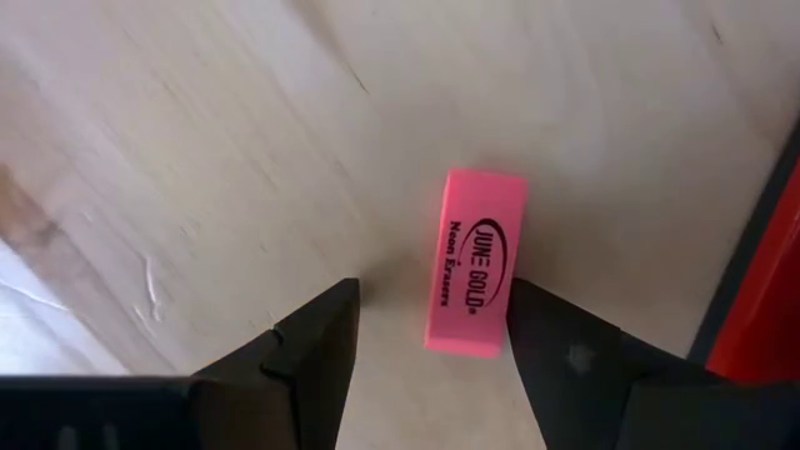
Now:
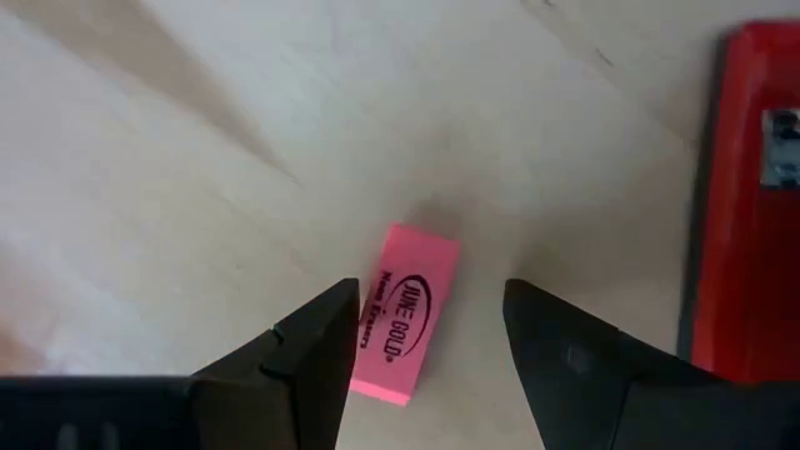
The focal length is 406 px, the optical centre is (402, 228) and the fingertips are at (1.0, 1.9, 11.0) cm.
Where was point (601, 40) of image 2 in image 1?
[724, 15]
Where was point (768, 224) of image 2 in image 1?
out of view
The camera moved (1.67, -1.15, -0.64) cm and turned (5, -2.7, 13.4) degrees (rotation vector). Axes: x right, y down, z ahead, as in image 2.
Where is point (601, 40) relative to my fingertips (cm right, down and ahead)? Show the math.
Match in image 1: (724, 15)
Lens distortion: small
With the camera's turn undone = (724, 15) rotated by (-5, 2.7, -13.4) degrees = (685, -17)
Disparity in x = 685 - 601 = 84 px
Pixels from centre = 685 - 402 = 283 px
Depth = (focal length × move right - pixels from centre × move ahead) / disparity = (406 × 1.67 - 283 × (-0.64)) / 84 = (678.02 - (-181.12)) / 84 = 859.14 / 84 = 10.2 cm
Right of the camera = (x - centre x) × depth / focal length = (601 - 402) × 10.2 / 406 = 5.0 cm
Down from the camera = (y - centre y) × depth / focal length = (40 - 228) × 10.2 / 406 = -4.7 cm
From the fingertips = (right, down, depth) - fingertips = (5.0, -4.7, 10.2) - (1.0, 1.9, 11.0) = (4.0, -6.6, -0.8) cm
Between the fingers? no
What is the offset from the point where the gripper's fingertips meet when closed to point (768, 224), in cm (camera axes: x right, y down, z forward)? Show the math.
Match in image 1: out of view, so can't triangulate
Estimated depth ≈ 9.6 cm
Right of the camera = (x - centre x) × depth / focal length = (768 - 402) × 9.6 / 406 = 8.7 cm
Down from the camera = (y - centre y) × depth / focal length = (224 - 228) × 9.6 / 406 = -0.1 cm
From the fingertips = (right, down, depth) - fingertips = (8.7, -0.1, 9.6) - (1.0, 1.9, 11.0) = (7.7, -2.0, -1.4) cm
Between the fingers? no
